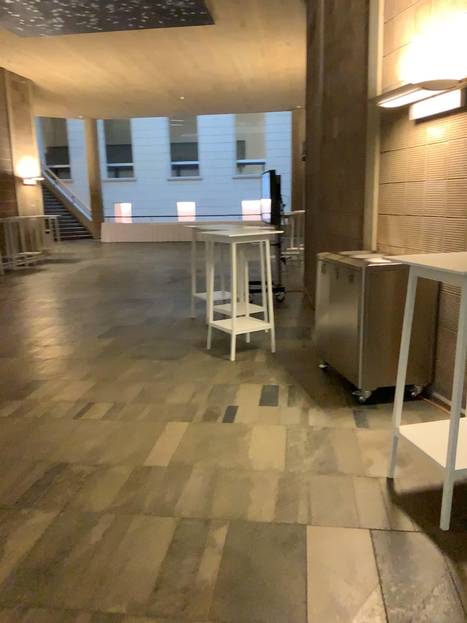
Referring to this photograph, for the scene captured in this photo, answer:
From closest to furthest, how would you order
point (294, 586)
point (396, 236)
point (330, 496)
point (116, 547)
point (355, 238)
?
point (294, 586) < point (116, 547) < point (330, 496) < point (396, 236) < point (355, 238)

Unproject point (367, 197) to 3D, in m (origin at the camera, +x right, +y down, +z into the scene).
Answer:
(1.20, -0.96, 4.61)

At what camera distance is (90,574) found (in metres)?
2.07

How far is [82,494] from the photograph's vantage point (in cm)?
264

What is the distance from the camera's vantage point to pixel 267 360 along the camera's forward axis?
189 inches

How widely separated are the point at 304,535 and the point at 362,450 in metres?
0.88

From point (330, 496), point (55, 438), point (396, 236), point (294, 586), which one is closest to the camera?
point (294, 586)

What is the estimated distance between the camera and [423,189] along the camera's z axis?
374cm

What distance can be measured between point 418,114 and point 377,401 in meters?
2.09

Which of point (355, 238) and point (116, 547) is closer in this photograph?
point (116, 547)

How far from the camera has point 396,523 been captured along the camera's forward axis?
7.74 feet

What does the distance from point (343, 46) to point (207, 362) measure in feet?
10.6

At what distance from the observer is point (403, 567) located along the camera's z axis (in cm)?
208

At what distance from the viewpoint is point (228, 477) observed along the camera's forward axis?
2787 millimetres

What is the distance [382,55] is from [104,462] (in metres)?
3.71

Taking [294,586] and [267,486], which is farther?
[267,486]

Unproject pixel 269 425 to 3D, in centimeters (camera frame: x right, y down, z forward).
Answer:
(25, 80, 341)

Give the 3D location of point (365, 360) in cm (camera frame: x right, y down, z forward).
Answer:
(94, 40, 369)

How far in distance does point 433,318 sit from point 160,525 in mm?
2373

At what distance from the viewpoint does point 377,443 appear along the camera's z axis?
3113 millimetres

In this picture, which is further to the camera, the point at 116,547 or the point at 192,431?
the point at 192,431

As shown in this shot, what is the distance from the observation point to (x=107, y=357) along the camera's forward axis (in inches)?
193

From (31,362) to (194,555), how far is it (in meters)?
3.12
